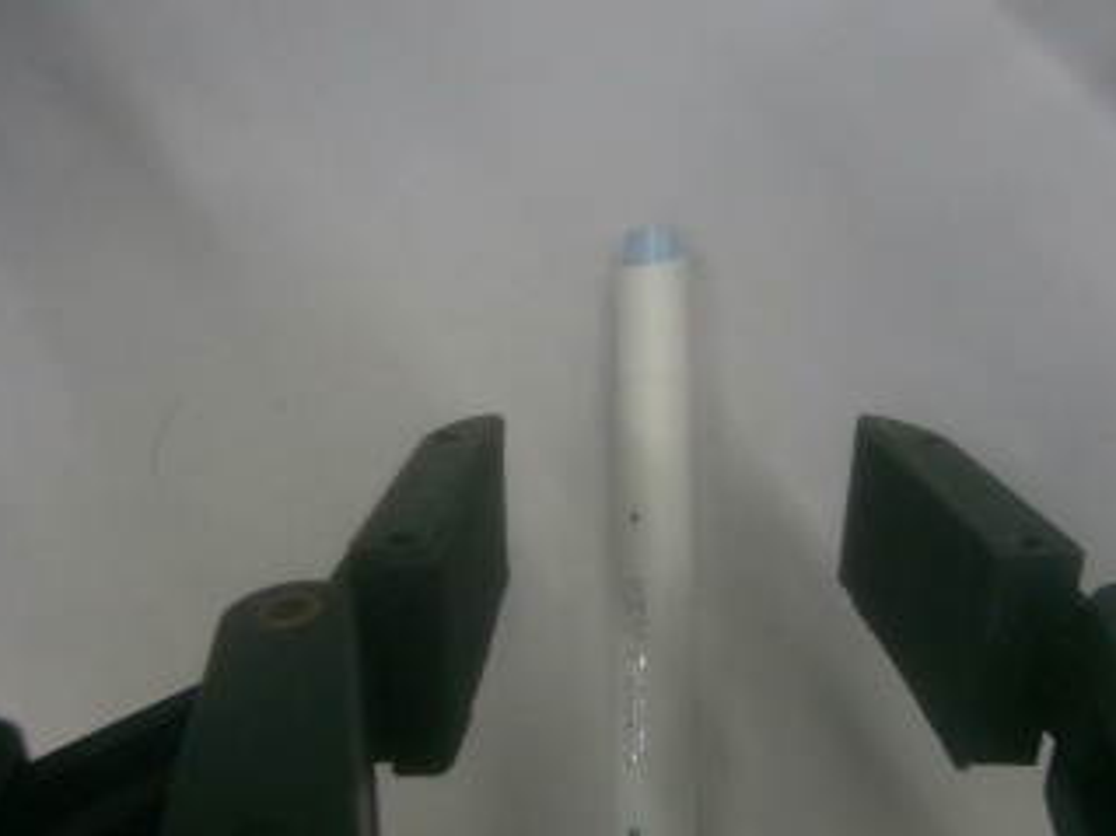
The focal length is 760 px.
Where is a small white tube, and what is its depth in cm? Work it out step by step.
Position in the image: (652, 386)
Opposite edges: (617, 533), (691, 533)
Size in the image = 691 - 617 = 74 px
Physical size ≈ 1.2 cm
Depth = focal length · physical size / size in the image = 760 · 1.2 / 74 = 12.3 cm
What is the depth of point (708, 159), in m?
0.148
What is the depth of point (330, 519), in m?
0.139
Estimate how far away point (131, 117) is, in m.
0.160
